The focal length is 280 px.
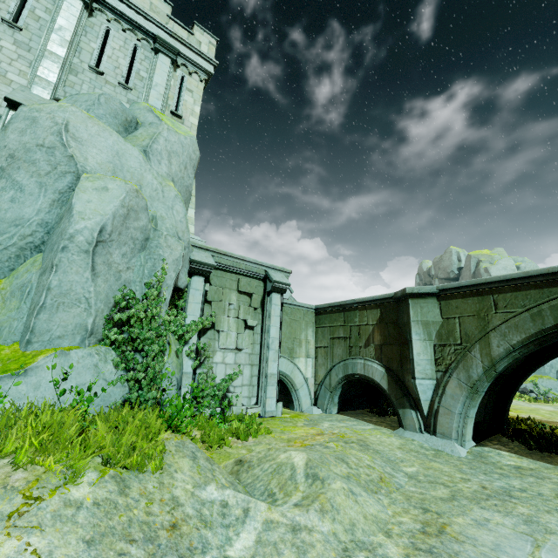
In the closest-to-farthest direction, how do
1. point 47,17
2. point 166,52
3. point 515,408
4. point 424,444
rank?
point 424,444
point 47,17
point 166,52
point 515,408

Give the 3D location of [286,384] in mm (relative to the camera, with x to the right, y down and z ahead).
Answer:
(326, 4616, 12258)

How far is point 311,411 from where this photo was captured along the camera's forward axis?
12.0 metres

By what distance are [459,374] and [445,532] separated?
5295 mm

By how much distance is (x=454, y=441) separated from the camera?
820 centimetres

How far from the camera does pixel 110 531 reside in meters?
2.83

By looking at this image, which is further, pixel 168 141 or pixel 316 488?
pixel 168 141

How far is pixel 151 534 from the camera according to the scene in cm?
305

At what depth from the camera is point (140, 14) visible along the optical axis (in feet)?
37.0

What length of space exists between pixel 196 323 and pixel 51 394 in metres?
4.46

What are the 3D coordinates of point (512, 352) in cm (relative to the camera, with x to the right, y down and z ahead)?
(640, 202, 765)

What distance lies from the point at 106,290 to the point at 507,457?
11.3m

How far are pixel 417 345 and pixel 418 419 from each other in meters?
2.38

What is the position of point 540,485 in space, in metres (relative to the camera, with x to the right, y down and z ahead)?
(5.65, 4.46, 6.04)

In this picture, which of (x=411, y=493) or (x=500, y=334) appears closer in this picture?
(x=411, y=493)

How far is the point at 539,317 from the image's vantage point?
23.9 feet

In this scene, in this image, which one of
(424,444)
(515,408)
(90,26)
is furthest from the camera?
(515,408)

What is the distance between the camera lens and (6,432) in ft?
11.0

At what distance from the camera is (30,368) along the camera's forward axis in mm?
5125

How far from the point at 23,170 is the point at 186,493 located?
816 centimetres

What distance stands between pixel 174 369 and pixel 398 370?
300 inches

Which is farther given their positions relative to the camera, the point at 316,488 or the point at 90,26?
the point at 90,26

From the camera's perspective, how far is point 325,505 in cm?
421
